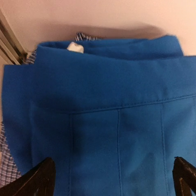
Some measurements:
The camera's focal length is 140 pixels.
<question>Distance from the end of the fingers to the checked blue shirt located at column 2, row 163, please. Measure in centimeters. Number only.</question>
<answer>14.9</answer>
